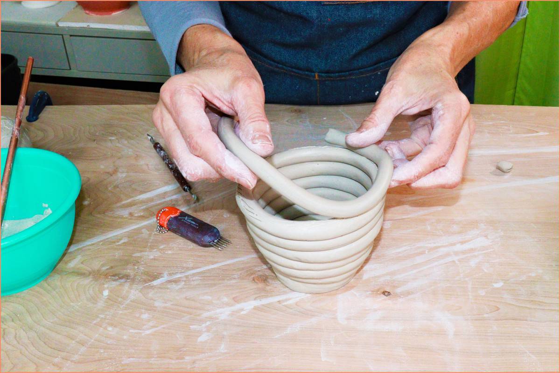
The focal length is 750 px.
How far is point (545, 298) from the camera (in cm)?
66.5
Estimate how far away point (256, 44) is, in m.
0.89
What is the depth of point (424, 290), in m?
0.68
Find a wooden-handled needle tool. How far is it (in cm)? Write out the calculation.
Position in the image: (172, 168)
Edge pixels: (148, 134), (196, 201)
Apparent size = sqrt((196 - 148)**2 + (201 - 134)**2) = 82 px
Physical size ~ 8.9 cm
Depth = focal length * physical size / apparent size = 750 * 8.9 / 82 = 81.4 cm
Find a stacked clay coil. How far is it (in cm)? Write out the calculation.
Position in the image: (314, 208)
Edge pixels: (228, 118), (356, 271)
Apparent size = sqrt((356 - 228)**2 + (271 - 118)**2) = 199 px
Physical size ~ 17.2 cm
Depth = focal length * physical size / apparent size = 750 * 17.2 / 199 = 64.8 cm
